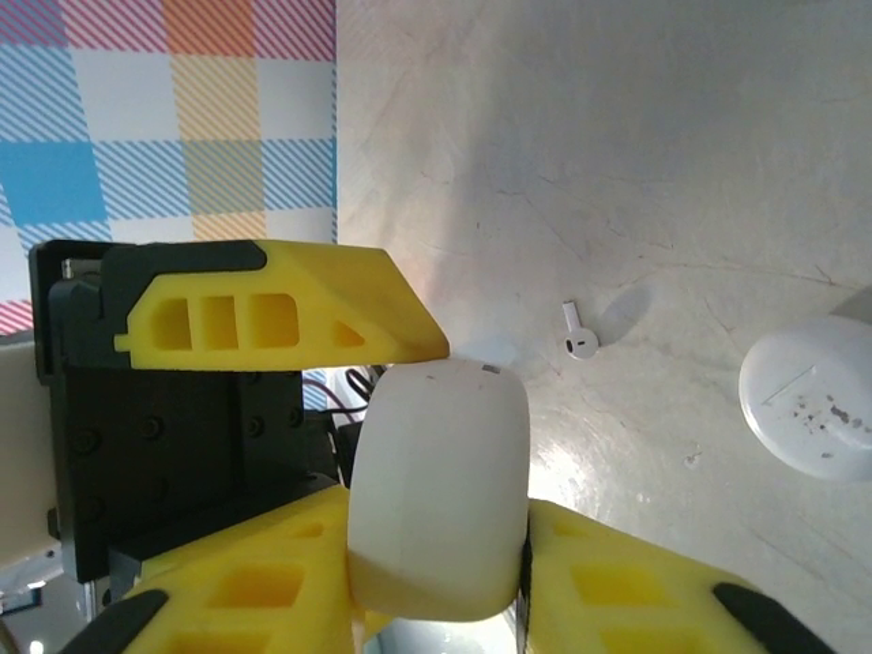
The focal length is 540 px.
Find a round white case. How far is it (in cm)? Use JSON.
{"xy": [816, 395], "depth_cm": 15.3}
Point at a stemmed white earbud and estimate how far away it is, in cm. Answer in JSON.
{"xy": [582, 337], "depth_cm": 26.6}
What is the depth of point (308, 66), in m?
0.613
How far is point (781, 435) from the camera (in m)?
0.165
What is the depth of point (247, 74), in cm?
59.0
